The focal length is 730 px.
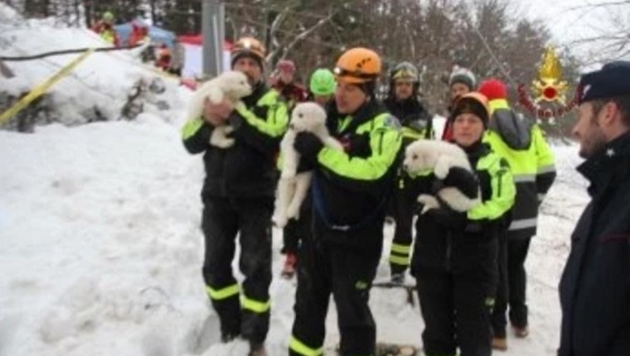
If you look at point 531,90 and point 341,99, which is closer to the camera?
point 341,99

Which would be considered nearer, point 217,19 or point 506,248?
point 506,248

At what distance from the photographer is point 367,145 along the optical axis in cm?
427

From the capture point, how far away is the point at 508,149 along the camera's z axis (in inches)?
221

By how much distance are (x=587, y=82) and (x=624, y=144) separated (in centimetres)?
29

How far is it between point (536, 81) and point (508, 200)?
25.1ft

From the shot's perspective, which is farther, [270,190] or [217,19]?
[217,19]

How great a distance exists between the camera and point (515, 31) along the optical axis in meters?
37.9

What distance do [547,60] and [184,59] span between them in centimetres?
1332

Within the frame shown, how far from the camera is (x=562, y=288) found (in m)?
2.68

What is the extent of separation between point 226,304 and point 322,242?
1024mm

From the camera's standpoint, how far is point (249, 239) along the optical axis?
493cm

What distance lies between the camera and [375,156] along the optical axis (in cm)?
419

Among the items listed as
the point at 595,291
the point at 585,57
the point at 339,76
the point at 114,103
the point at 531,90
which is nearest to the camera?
the point at 595,291

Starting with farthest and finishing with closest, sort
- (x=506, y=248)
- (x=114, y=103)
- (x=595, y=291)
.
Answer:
(x=114, y=103), (x=506, y=248), (x=595, y=291)

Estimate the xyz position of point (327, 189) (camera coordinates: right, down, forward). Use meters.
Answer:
(0.07, 0.07, 4.36)

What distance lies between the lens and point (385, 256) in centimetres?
730

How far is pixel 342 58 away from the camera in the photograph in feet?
14.6

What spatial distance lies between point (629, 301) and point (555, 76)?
9.22 metres

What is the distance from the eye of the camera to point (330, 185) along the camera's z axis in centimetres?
432

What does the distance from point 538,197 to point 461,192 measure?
1671mm

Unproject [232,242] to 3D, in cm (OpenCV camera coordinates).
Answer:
(-57, 44, 502)

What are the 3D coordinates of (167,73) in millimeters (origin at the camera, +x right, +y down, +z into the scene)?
(-3229, -2301, 16000)
